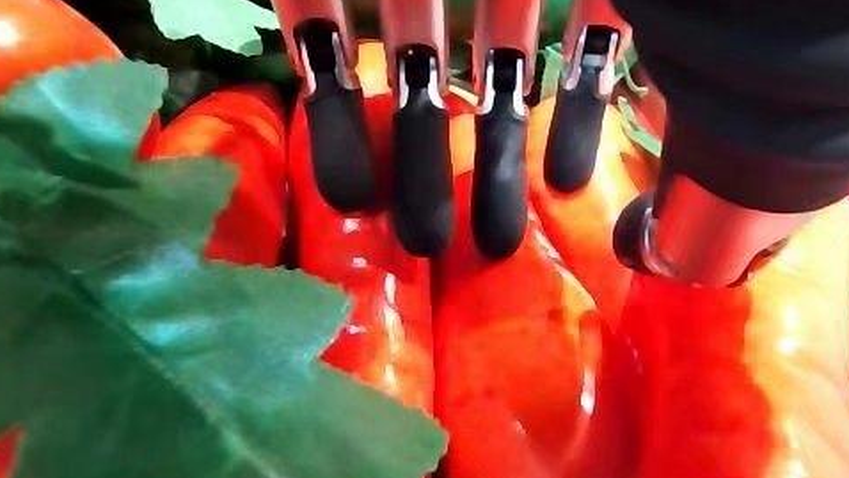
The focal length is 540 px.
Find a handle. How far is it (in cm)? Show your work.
Position in the image: (421, 157)
Edges: (422, 47), (422, 254)
Apparent size = 254 - 47 = 207 px
True size ≈ 4.6 cm
Distance = focal length · true size / apparent size = 540 · 4.6 / 207 = 12.0 cm
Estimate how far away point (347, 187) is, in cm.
11.6
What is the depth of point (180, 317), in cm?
6.0
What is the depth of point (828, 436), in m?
0.09
